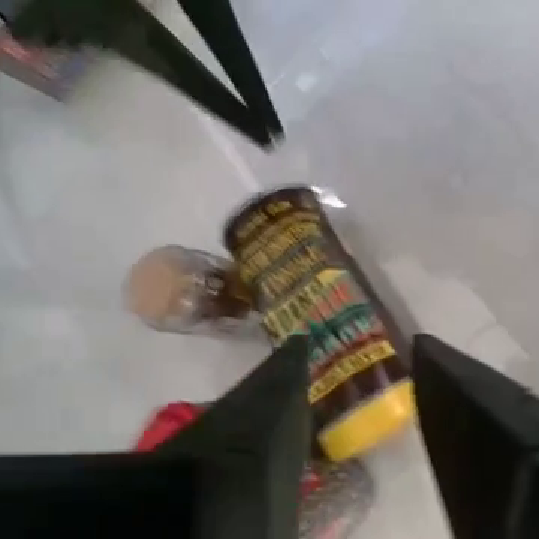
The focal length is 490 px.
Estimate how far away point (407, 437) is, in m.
0.21
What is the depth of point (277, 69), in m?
0.28
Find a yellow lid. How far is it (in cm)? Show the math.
Pixel: (369, 425)
Endpoints: (362, 407), (383, 441)
Size in the image = √((383 − 362)² + (441 − 407)²) = 40 px
Physical size ≈ 1.4 cm
Distance from the camera = focal length × physical size ÷ size in the image = 490 × 1.4 ÷ 40 = 17.1 cm
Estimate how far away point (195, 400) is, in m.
0.26
